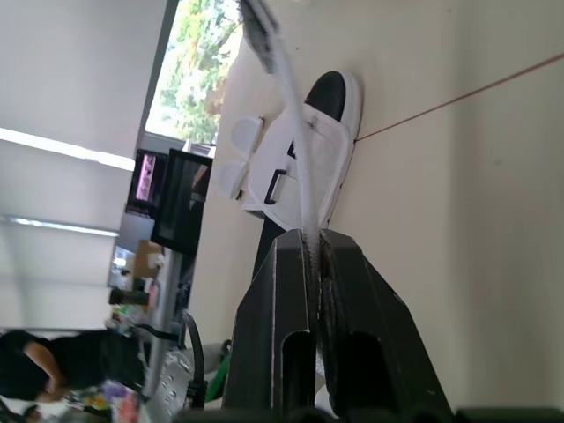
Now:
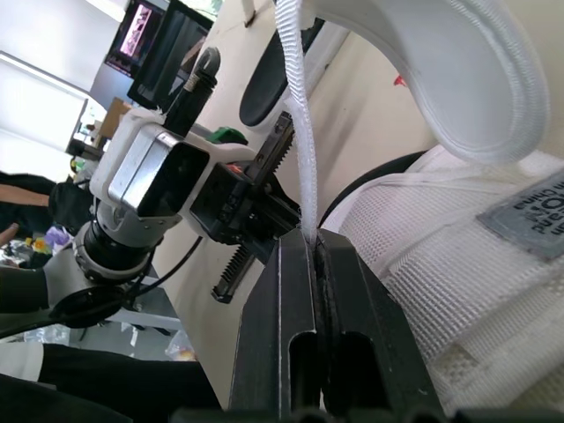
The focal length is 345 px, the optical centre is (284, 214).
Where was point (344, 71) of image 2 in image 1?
hidden
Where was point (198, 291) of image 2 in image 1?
out of view
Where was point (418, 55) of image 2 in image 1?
out of view
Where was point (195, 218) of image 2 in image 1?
out of view
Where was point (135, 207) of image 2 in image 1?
out of view
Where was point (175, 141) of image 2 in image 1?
out of view
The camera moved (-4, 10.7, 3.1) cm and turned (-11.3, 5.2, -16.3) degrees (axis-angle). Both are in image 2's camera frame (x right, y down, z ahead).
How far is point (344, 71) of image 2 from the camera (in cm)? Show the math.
Same point in image 1: hidden, so can't triangulate
Depth by eye ≈ 27.6 cm
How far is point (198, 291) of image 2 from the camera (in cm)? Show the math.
Same point in image 1: out of view, so can't triangulate
Depth by eye ≈ 34.7 cm
